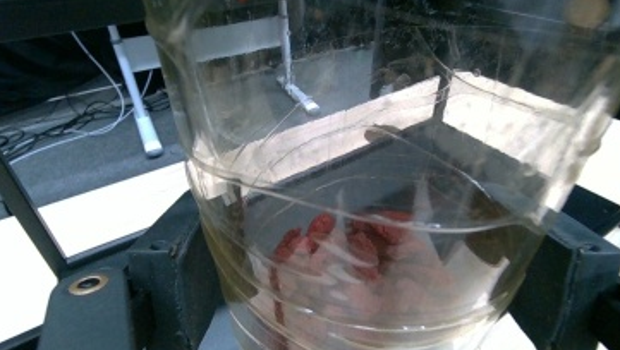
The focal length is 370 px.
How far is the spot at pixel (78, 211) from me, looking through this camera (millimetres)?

342 mm.

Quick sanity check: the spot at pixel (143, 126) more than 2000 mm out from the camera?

Nope.

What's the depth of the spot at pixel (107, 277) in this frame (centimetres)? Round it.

7 cm.

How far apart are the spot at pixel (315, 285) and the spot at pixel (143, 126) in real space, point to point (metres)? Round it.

1.73 m.

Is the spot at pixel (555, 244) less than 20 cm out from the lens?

Yep.

